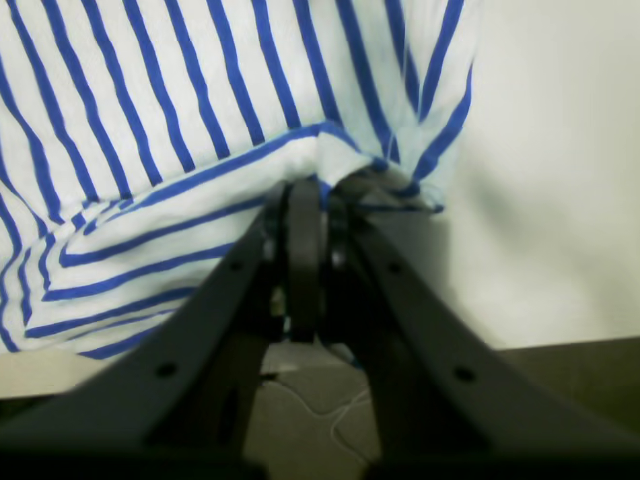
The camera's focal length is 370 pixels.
Q1. I'd like to know the distance between the hem at [151, 166] and the surface at [264, 232]. Answer in a sentence.
A1. A string stretched from the hem at [151, 166] to the surface at [264, 232] would measure 11.3 centimeters.

Q2. Depth estimate for the surface at [398, 145], please. Answer in a sentence.
A2. The surface at [398, 145] lies at roughly 16.3 centimeters from the camera.

Q3. Need depth of the hem at [151, 166] from the camera. Answer in a sentence.
A3. The camera sees the hem at [151, 166] at a depth of 17.6 centimeters.

Q4. Taking the surface at [496, 401] as the reference, how far behind it is the surface at [264, 232] in depth? Answer in a sentence.
A4. Relative to the surface at [496, 401], the surface at [264, 232] is further back by 3.9 centimeters.

Q5. Can you tell if the surface at [242, 105] is more than 23 centimeters away from the camera? (Y/N)
A5. N

Q6. Need depth of the surface at [208, 70] from the camera. Answer in a sentence.
A6. Relative to the camera, the surface at [208, 70] sits at a depth of 16.4 centimeters.

